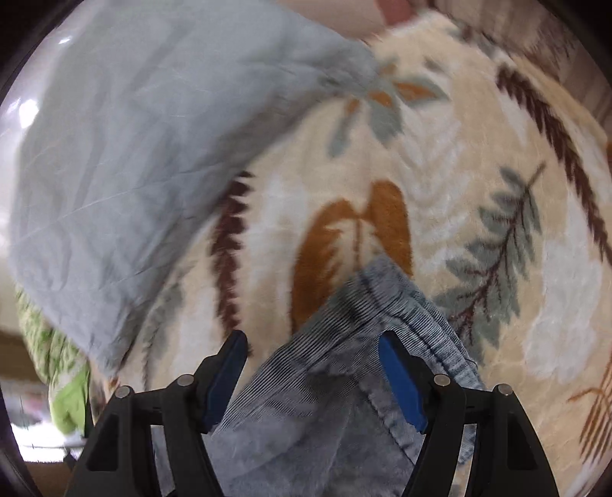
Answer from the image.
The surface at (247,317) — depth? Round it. about 19 centimetres
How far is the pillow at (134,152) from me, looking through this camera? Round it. about 14 centimetres
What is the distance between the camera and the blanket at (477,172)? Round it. about 13 centimetres
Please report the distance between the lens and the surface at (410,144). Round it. about 16 centimetres
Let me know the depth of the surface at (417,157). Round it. about 15 centimetres
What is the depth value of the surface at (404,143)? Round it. about 16 centimetres
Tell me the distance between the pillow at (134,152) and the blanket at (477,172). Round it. about 28 centimetres
